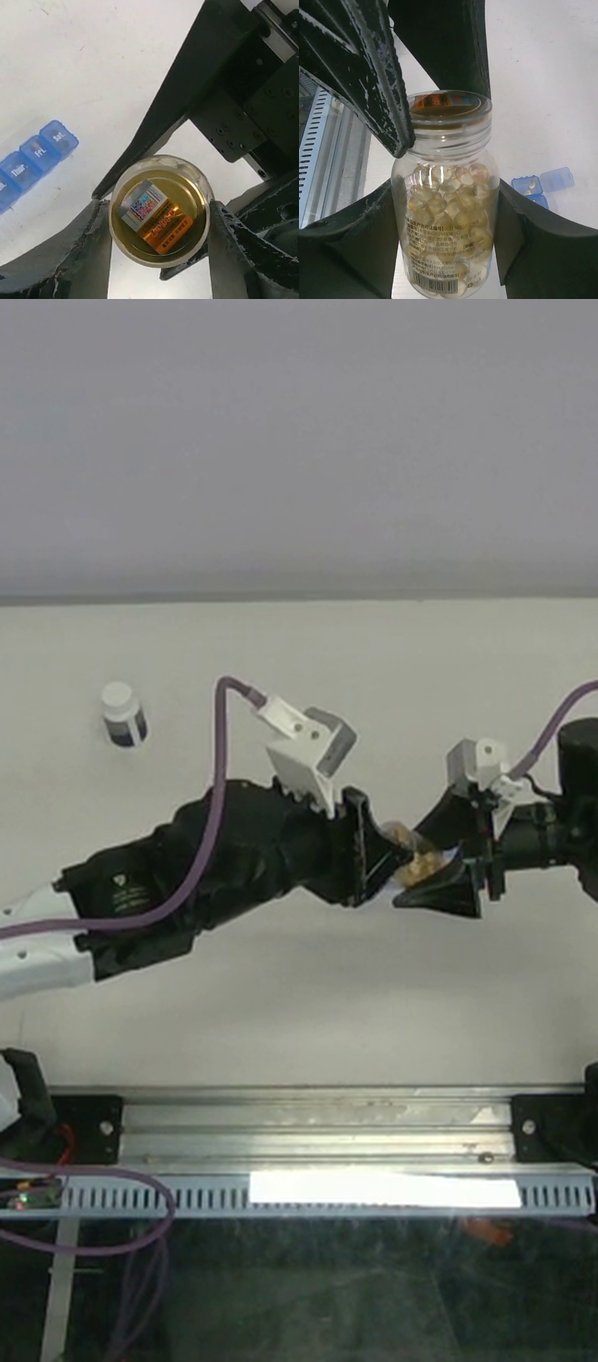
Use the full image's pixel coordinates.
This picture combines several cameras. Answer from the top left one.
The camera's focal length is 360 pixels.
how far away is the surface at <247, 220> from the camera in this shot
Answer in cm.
approx. 16.7 cm

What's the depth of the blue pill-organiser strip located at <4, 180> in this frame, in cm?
approx. 36.2 cm

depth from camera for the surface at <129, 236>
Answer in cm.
approx. 14.1 cm

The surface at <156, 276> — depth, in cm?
approx. 40.6 cm

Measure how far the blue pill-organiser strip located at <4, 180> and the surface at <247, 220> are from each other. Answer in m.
approx. 0.273 m

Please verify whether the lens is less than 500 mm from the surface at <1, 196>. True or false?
true

